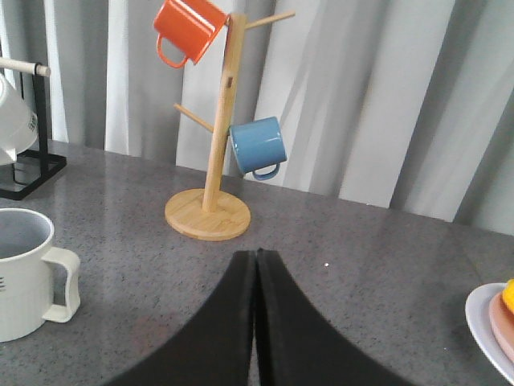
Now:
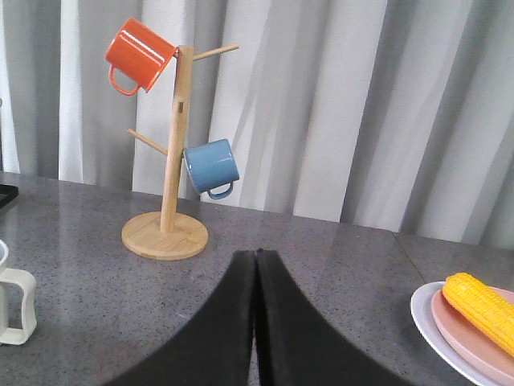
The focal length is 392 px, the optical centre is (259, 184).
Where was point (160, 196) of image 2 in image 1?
[203, 172]
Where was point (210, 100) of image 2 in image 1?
[258, 72]
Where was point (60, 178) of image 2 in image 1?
[106, 149]
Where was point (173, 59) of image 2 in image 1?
[224, 28]
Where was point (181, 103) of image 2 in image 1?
[230, 78]
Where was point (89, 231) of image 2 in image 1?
[133, 205]
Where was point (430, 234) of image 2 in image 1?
[488, 226]
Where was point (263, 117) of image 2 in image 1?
[314, 93]
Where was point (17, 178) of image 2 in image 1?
[65, 148]
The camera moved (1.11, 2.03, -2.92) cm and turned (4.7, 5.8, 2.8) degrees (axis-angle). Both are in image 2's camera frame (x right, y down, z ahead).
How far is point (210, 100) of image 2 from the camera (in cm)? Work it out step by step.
Match in image 1: (258, 72)
Lens distortion: small
Corrected for the turn = (258, 72) rotated by (-4.7, -5.8, -2.8) degrees = (214, 107)
Disparity in y = 107 - 100 = 7 px, too small to triangulate
Depth by eye ≈ 72.5 cm
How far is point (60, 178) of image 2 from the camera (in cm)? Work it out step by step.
Match in image 1: (106, 149)
Lens distortion: small
Corrected for the turn = (106, 149) rotated by (-4.7, -5.8, -2.8) degrees = (58, 189)
Disparity in y = 189 - 178 = 11 px
Pixels from centre = 189 - 184 = 5 px
Depth = (focal length * move down - pixels from centre * move ahead) / disparity = (392 * 2.03 - 5 * (-2.92)) / 11 = (795.76 - (-14.6)) / 11 = 810.36 / 11 = 73.7 cm
